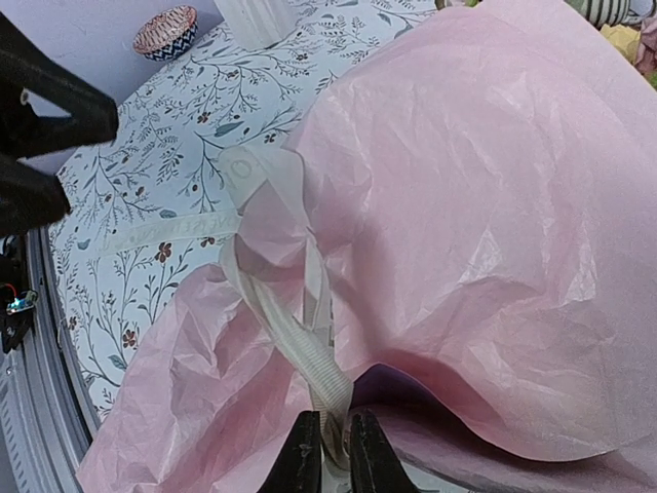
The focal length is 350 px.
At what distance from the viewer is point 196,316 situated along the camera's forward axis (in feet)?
0.46

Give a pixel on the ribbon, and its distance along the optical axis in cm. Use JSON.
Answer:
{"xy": [298, 348], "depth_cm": 10.1}

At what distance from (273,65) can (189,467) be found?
1.248 ft

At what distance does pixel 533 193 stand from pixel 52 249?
0.47m

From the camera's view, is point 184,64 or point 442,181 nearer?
point 442,181

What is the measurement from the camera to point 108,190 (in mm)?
344

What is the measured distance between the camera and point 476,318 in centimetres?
10.2

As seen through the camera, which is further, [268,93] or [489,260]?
[268,93]

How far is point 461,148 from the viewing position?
0.11 metres

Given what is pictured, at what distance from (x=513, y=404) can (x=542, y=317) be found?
30 mm

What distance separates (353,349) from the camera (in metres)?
0.13

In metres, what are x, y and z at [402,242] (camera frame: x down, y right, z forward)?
(-0.001, 0.026, 0.121)

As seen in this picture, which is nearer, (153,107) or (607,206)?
(607,206)

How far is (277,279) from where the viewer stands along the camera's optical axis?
12.8cm

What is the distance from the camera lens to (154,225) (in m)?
0.29

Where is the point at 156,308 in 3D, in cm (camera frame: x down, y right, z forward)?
(4.9, -13.3, 24.3)

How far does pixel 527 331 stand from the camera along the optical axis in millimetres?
91

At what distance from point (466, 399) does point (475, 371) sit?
12mm
